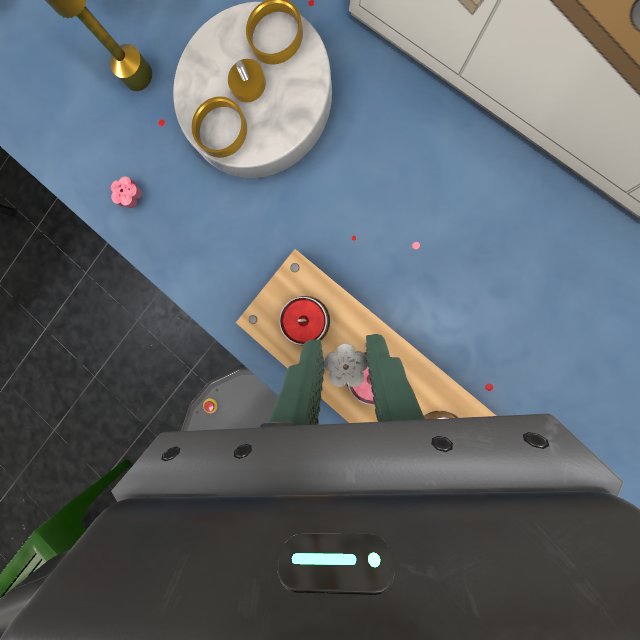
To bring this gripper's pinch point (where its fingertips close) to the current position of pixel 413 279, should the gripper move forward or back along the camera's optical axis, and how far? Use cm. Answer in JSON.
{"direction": "forward", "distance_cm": 5.8}

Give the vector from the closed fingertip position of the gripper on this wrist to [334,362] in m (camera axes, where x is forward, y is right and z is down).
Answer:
(-0.002, -0.006, 0.007)

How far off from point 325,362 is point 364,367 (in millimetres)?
24

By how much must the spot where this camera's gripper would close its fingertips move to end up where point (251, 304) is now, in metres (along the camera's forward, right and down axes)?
(0.059, -0.073, -0.032)

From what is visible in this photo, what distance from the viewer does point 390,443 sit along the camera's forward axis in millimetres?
65

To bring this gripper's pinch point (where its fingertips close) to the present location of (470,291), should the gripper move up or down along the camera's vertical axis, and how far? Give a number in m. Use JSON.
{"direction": "up", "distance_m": 0.043}

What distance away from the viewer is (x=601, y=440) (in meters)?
0.204

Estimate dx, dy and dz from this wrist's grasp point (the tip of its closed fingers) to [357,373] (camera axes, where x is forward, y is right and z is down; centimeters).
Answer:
(-0.4, 0.7, 1.3)

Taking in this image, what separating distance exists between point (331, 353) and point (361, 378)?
0.92 inches

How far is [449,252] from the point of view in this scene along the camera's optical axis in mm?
216

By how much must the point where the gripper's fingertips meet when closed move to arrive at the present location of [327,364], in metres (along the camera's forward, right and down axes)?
(-0.002, -0.011, 0.008)

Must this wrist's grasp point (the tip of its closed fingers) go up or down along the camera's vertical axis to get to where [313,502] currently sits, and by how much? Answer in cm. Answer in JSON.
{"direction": "down", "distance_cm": 1.8}

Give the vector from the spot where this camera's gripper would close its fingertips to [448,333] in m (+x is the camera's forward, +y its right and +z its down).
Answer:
(0.055, 0.091, -0.008)

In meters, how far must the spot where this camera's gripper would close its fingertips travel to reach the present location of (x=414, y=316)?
0.089

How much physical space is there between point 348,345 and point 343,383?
0.92 inches

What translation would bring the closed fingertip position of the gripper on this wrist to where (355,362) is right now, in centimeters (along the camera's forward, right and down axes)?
(-0.4, 0.6, 0.6)

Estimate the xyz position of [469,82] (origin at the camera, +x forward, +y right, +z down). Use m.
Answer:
(0.202, 0.115, -0.183)

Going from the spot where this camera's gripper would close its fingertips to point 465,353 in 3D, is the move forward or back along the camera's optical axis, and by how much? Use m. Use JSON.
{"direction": "forward", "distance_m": 0.053}

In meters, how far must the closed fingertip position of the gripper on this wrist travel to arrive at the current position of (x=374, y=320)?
0.058

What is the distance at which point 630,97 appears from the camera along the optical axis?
0.158 metres
